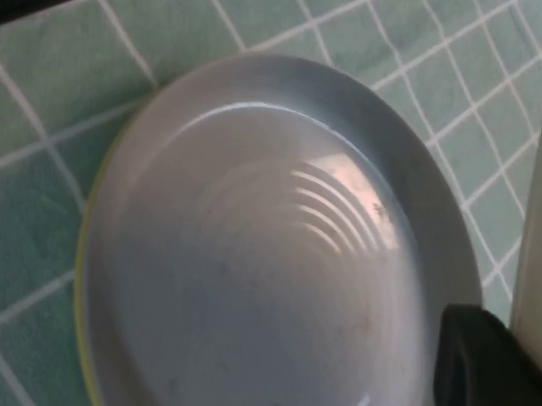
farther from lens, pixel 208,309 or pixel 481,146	Pixel 481,146
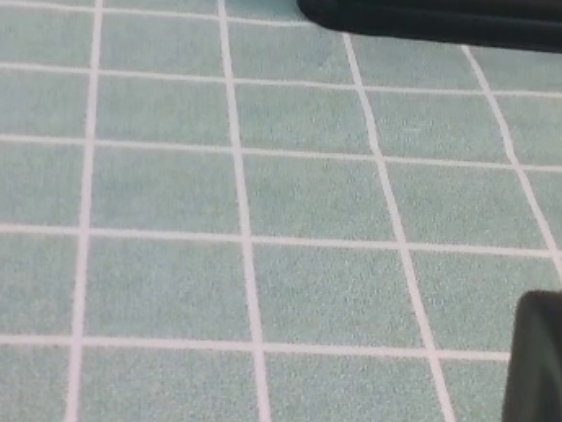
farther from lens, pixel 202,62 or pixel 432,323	Pixel 202,62
